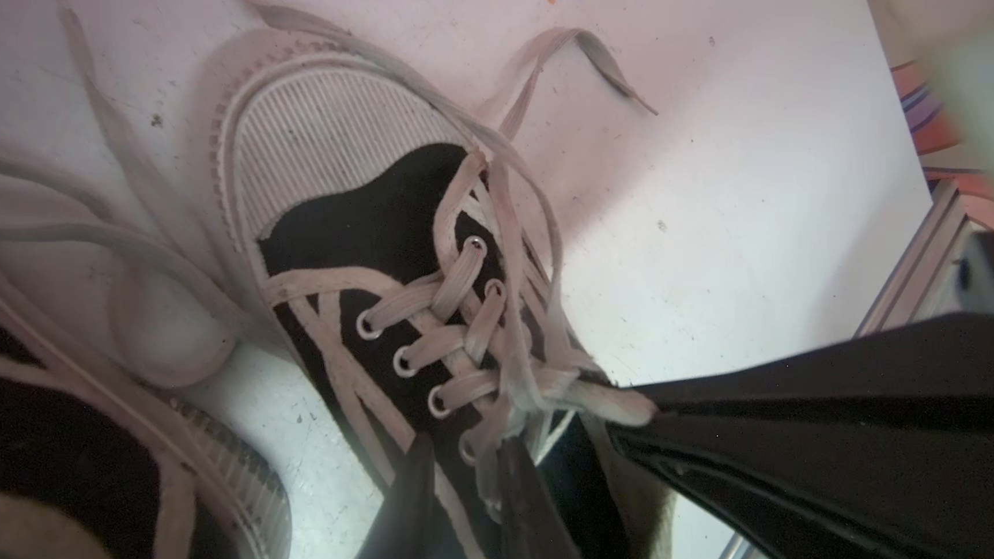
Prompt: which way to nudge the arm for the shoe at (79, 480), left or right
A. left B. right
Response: A.

